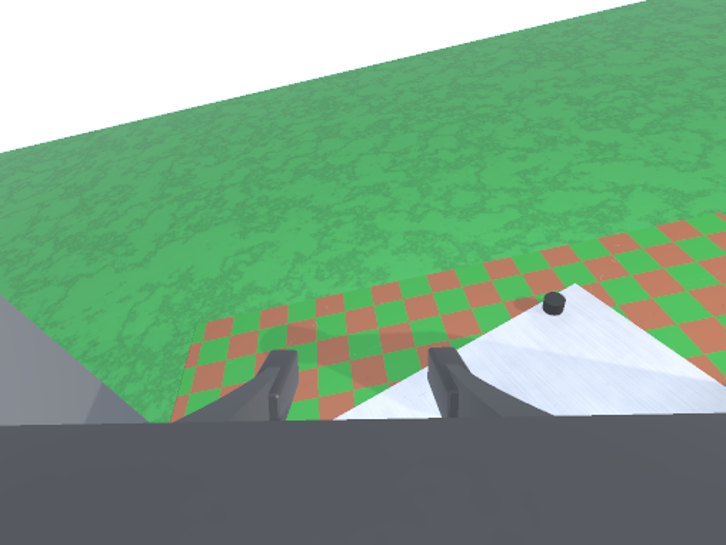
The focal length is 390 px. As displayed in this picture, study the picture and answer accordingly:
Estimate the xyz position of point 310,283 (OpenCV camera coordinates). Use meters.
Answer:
(-0.233, 0.050, 1.756)

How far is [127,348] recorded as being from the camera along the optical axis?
65.85 inches

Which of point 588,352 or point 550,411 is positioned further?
point 588,352

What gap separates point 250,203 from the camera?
2.382m

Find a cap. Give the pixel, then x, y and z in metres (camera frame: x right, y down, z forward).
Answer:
[553, 303], at (0.181, 0.030, 0.371)

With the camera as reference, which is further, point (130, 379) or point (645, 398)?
point (130, 379)

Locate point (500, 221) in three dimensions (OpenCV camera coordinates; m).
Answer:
(0.644, -0.241, 1.831)

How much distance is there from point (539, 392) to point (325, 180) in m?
2.228

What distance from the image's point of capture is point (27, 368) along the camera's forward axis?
0.430 metres

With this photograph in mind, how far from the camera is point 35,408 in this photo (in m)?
0.429

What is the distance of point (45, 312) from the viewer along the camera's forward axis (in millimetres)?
1965

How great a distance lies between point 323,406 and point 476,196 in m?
1.837

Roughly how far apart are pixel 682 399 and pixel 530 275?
6.55 inches

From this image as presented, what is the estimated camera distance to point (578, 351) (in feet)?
1.138

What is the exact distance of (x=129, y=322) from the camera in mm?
1792

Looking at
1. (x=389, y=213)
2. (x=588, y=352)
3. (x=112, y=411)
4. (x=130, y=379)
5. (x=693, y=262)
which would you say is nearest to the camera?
(x=588, y=352)

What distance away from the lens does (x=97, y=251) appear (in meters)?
2.308

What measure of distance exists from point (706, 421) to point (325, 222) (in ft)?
6.833
